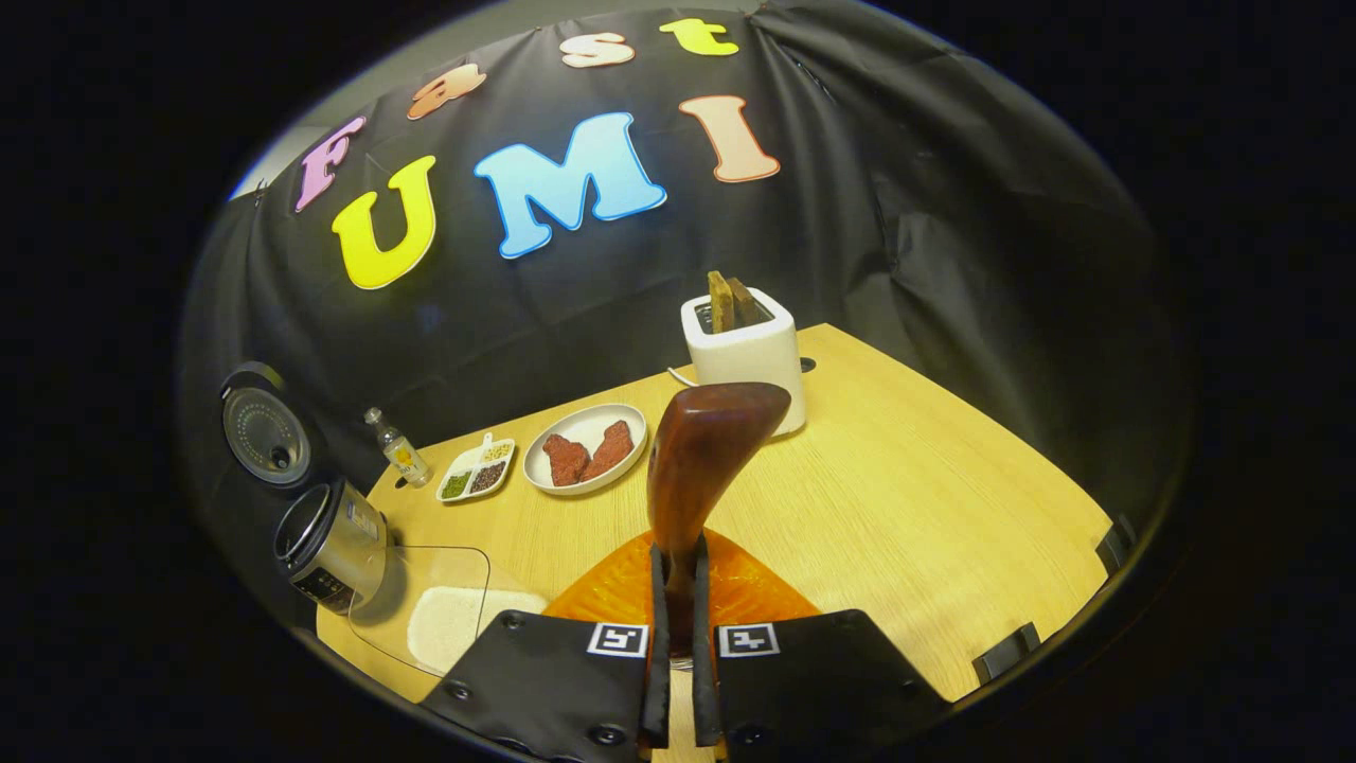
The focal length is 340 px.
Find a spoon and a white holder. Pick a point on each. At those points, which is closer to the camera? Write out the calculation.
Spoon: at (705, 456), depth ≈ 8.3 cm
White holder: at (742, 355), depth ≈ 32.7 cm
Depths: 8.3 < 32.7
Answer: spoon
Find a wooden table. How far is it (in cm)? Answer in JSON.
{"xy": [900, 497], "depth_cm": 25.4}
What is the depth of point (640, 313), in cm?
67.4
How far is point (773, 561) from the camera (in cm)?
24.6
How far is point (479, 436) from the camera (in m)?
0.65
